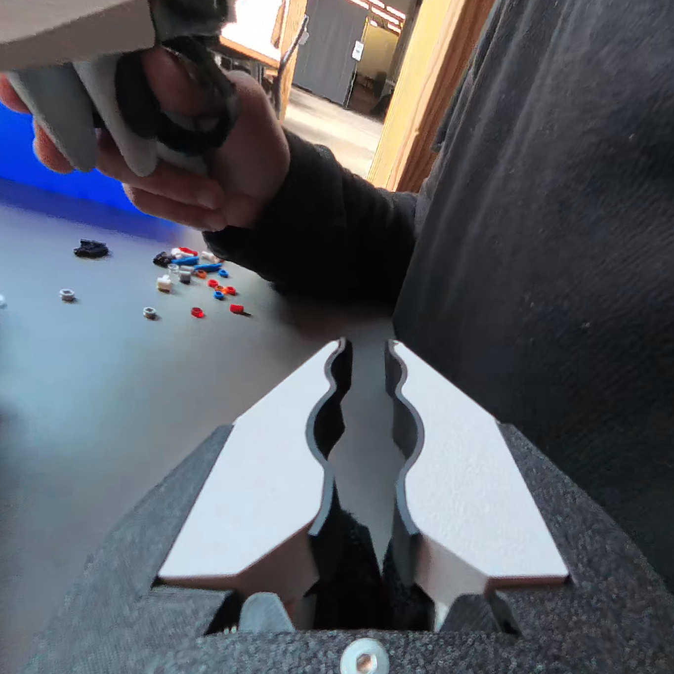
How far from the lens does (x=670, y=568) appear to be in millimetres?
107

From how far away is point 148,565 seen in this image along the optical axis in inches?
2.51

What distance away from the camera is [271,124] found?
24.8cm

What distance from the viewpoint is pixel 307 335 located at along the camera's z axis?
0.32 m

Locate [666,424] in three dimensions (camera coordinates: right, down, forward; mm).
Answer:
(110, 30, 120)

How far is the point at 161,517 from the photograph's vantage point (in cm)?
7.2

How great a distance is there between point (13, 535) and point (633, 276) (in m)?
0.25

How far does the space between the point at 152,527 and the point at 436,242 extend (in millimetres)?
253

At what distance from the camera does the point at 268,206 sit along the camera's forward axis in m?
0.28

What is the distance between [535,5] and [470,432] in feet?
0.74

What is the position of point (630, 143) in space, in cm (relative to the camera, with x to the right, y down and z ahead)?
(10.9, -7.0, 14.8)

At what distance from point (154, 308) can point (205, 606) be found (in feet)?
0.86

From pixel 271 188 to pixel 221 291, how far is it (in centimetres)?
9.9

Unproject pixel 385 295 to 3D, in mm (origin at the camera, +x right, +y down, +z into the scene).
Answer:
(51, -37, 405)

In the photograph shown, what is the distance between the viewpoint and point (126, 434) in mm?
201

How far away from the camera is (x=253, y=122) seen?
0.24 m

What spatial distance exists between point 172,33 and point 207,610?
18.5 centimetres

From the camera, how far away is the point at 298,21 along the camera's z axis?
4.46m
